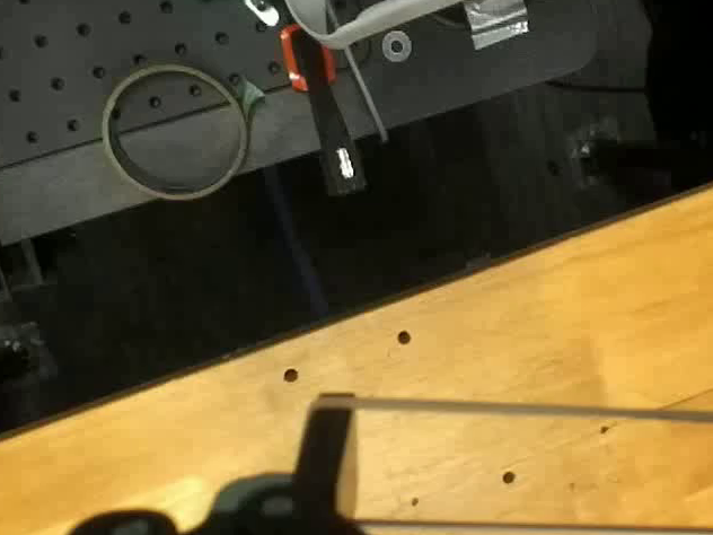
Q1. Report the point-to-point distance between the spot at (x=289, y=447) and the tape roll near (x=176, y=132).
A1. Straight line: 22.2 cm.

Q2. Quick one: depth of the tape roll near (x=176, y=132)?
A2. Estimated at 54.3 cm.

Q3. What's the 3D distance the spot at (x=570, y=107) to the spot at (x=78, y=456)?
A3. Estimated: 121.8 cm.

Q4. Let me know whether the spot at (x=246, y=219) is farther from the camera than 110 cm. Yes or no?
A4. Yes

Q5. the camera and the spot at (x=707, y=454) more than 36 cm apart? Yes or no?
A5. Yes

Q6. What's the depth to the spot at (x=590, y=397)?
A6. Somewhere near 57.9 cm.

Q7. how far is it the spot at (x=517, y=516) to the spot at (x=707, y=454)
A7. About 15.1 cm apart.

Q8. I want to know how far the spot at (x=570, y=107) is from the camera.
A8. The camera is 154.0 cm from the spot at (x=570, y=107).

